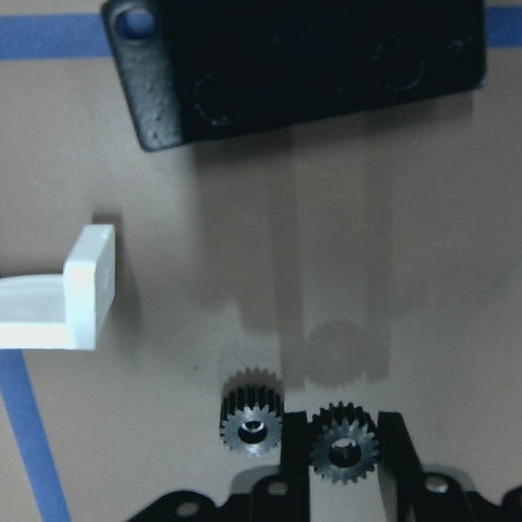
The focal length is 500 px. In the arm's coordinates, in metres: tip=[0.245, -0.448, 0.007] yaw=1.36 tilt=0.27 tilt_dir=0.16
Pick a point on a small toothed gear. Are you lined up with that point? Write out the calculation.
Small toothed gear: pixel (252, 408)
Going straight down, the gripper lands at: (342, 443)
Gap right in the image: about -0.027 m
Gap up in the image: about 0.013 m
Image right, in the arm's axes = (cos(yaw), sin(yaw)) = (cos(1.36), sin(1.36)) = (0.209, 0.978)
Image up, in the arm's axes = (-sin(yaw), cos(yaw)) = (-0.978, 0.209)
Move = gap right * image right + gap up * image up = -0.027 * (0.209, 0.978) + 0.013 * (-0.978, 0.209) = (-0.018, -0.024) m
Goal = tip + move = (0.245, -0.448) + (-0.018, -0.024) = (0.227, -0.472) m
Length of the move = sqrt((-0.018)^2 + (-0.024)^2) = 0.030 m
Lined up (within 0.02 m)? 0.030 >= 0.02, so no
